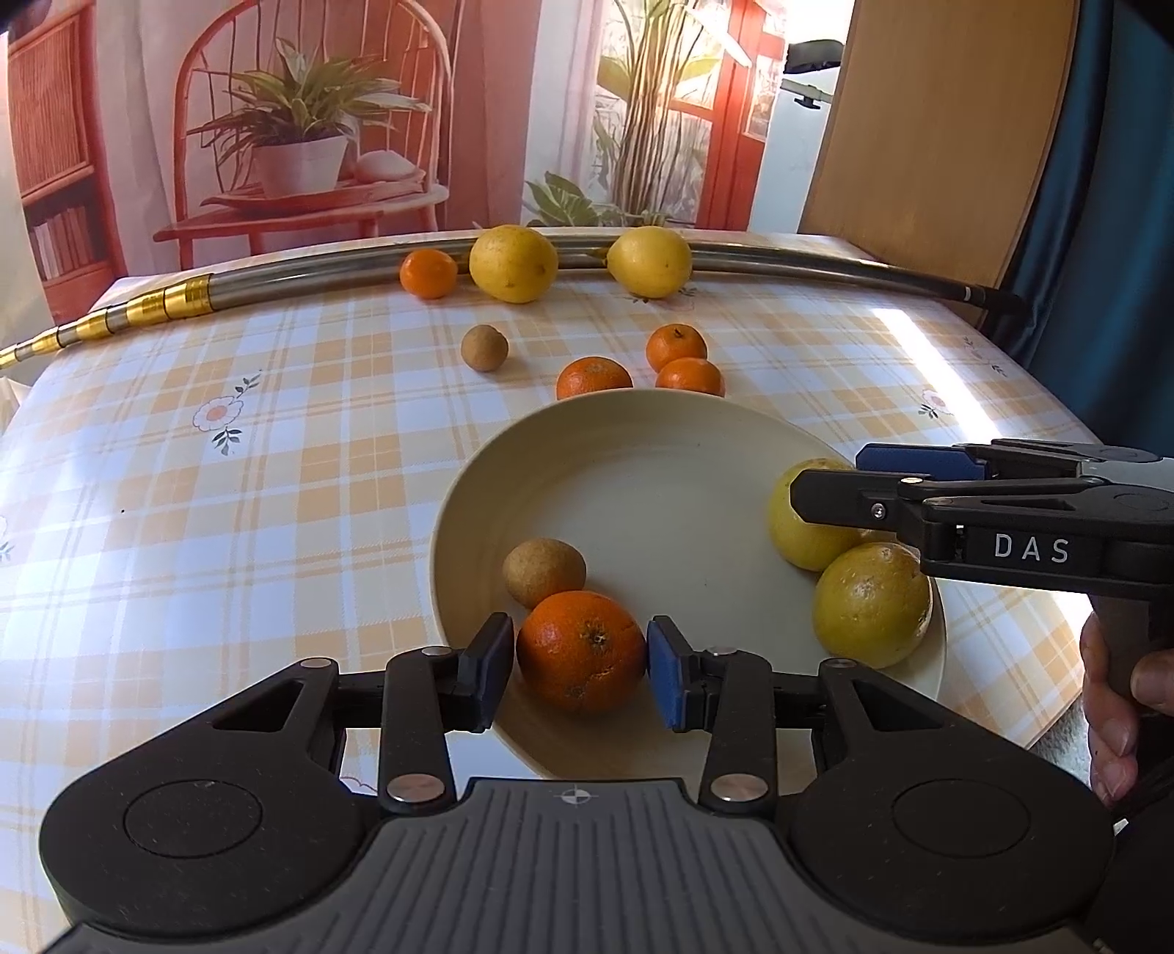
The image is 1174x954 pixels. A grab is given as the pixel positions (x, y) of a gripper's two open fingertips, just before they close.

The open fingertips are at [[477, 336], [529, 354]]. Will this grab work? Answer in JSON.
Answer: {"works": false, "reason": "slips"}

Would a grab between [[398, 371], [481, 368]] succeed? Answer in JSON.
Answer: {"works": false, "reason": "finger_hits_object"}

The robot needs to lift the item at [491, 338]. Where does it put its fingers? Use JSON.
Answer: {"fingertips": [[443, 359], [525, 358]]}

